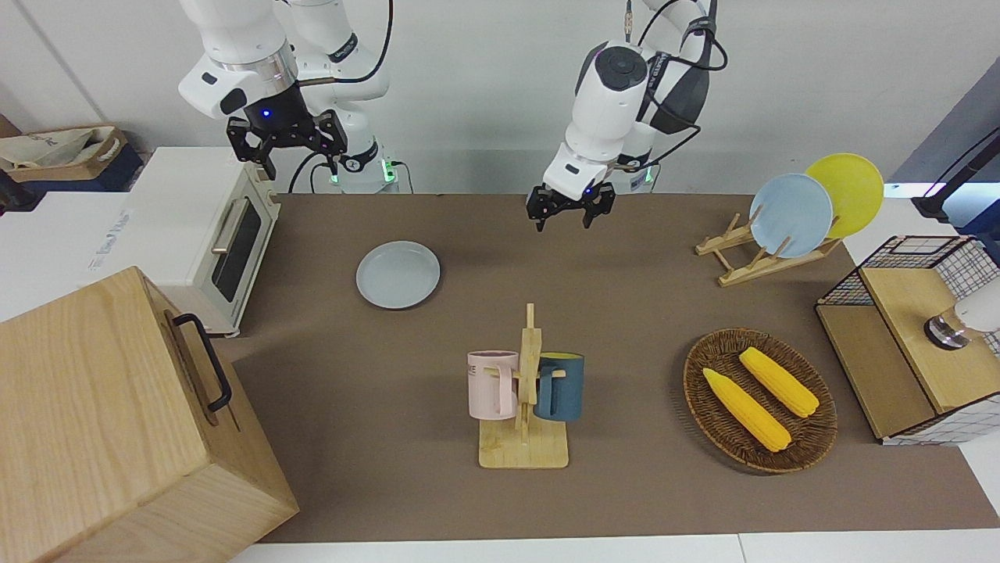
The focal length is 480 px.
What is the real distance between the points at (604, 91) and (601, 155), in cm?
10.4
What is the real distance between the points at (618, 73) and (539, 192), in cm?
24.8
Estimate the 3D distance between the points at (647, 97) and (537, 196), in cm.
22.6
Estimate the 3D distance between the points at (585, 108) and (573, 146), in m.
0.070
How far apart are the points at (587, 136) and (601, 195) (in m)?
0.186
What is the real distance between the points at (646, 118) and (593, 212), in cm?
20.1
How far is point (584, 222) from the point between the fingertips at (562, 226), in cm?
4.4
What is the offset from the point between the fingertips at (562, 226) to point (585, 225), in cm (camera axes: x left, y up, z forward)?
-4.4, 0.1, -0.4
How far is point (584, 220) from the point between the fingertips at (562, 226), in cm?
4.4
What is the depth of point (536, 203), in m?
0.812
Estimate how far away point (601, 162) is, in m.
0.702
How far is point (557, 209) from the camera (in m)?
0.829
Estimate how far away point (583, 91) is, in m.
0.635
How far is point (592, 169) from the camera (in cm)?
70.7
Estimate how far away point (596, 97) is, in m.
0.620
